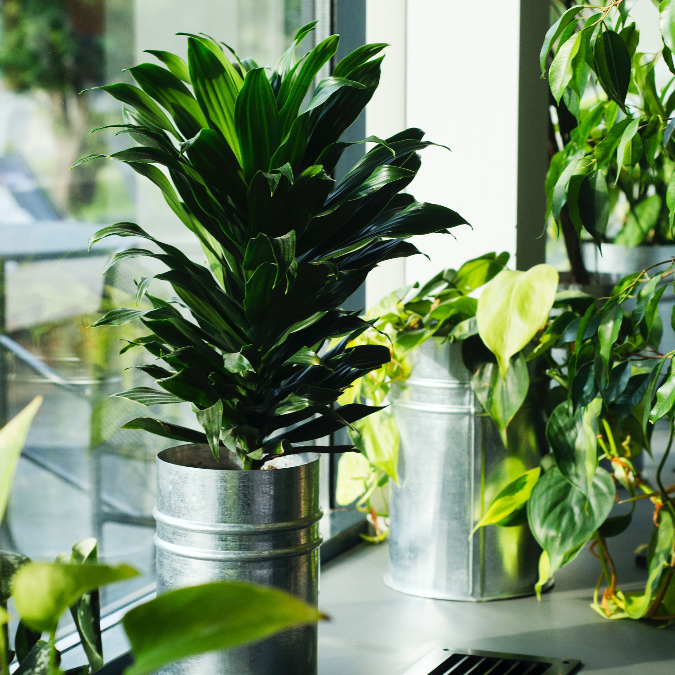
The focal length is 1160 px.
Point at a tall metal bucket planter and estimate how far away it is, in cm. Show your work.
Pixel: (457, 487)
Edges: (445, 345), (468, 600)
Size in the image = √((468 - 445)² + (600 - 345)²) = 256 px
True size ≈ 27.3 cm
Depth = focal length · true size / size in the image = 1160 · 27.3 / 256 = 123.7 cm
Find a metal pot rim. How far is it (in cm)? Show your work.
Pixel: (226, 459)
Edges: (157, 456), (318, 460)
Size in the image = √((318 - 157)² + (460 - 456)²) = 161 px
True size ≈ 13.3 cm
Depth = focal length · true size / size in the image = 1160 · 13.3 / 161 = 95.8 cm
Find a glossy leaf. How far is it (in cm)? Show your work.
Pixel: (88, 607)
Edges: (82, 539), (93, 670)
Size in the image = √((93 - 82)² + (670 - 539)²) = 131 px
True size ≈ 9.2 cm
Depth = focal length · true size / size in the image = 1160 · 9.2 / 131 = 81.5 cm
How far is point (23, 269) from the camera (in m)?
1.070
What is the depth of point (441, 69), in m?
1.424
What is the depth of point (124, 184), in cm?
119.8
